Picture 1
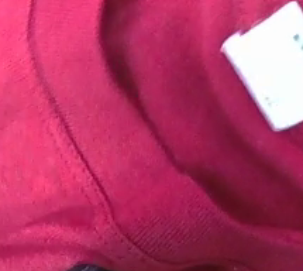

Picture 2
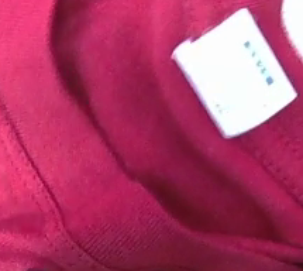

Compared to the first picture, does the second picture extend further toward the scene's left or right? right
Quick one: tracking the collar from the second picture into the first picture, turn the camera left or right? right
